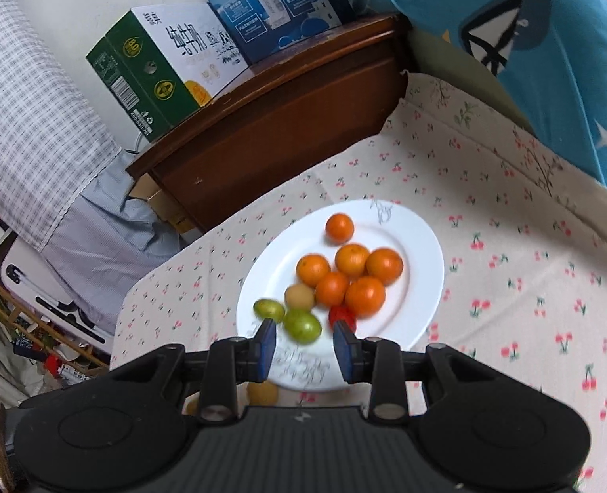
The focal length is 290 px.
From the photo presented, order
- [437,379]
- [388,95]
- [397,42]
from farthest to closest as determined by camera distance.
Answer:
[388,95] > [397,42] > [437,379]

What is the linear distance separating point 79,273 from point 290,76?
0.667 meters

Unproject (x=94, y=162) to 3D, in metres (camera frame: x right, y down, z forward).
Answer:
(-0.499, -0.207, 0.556)

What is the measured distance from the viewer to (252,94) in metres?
0.360

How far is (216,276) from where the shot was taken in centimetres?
37.7

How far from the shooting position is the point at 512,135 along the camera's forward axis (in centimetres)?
19.5

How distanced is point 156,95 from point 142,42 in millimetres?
87

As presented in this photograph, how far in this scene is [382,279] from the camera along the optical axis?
23.2 cm

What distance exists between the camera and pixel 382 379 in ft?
0.232

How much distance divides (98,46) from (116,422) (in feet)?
1.583

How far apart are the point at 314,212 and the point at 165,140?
259 millimetres

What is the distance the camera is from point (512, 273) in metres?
0.191

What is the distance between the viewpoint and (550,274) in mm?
169

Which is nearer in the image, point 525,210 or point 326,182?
point 525,210

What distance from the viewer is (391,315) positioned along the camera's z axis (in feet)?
0.729

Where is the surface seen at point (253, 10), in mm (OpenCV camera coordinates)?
(-102, -488, 459)

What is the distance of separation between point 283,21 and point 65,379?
1.499 metres

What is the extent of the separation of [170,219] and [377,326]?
0.610 meters

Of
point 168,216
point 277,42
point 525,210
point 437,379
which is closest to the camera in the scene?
point 437,379

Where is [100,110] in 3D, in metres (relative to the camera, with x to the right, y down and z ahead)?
(-0.604, -0.414, 0.662)

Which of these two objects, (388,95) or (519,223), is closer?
(519,223)

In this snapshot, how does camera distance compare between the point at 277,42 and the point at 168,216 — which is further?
the point at 168,216

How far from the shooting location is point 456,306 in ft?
0.667
